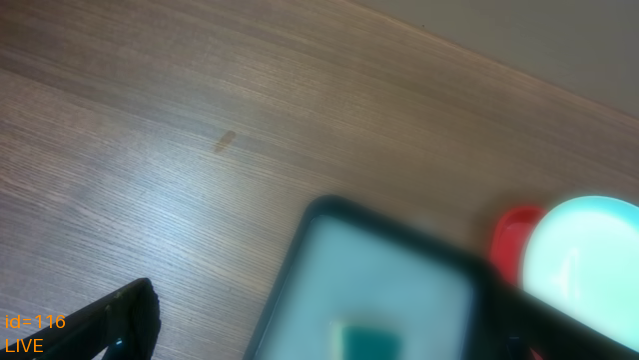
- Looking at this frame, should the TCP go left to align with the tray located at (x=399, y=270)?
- No
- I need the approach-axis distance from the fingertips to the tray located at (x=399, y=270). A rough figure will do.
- 17 cm
